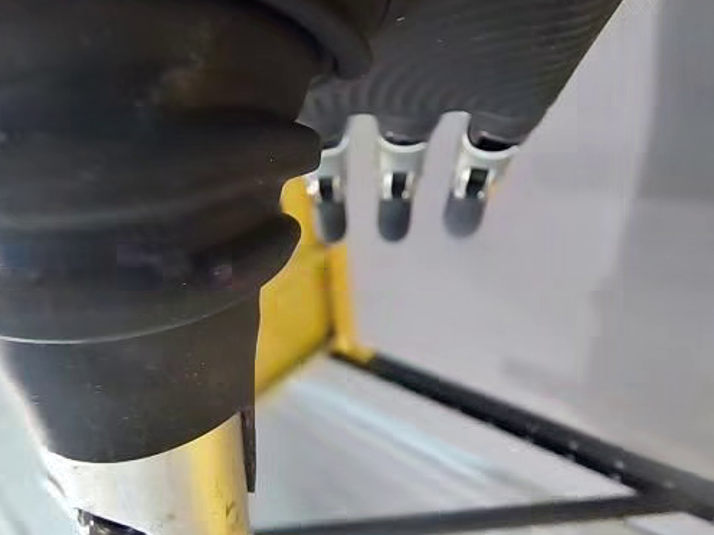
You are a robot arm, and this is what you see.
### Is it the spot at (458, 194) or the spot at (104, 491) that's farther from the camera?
the spot at (458, 194)

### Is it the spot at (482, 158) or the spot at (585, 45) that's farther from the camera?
the spot at (482, 158)

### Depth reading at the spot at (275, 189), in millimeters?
approx. 64 mm

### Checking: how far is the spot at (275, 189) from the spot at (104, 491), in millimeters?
approx. 53 mm

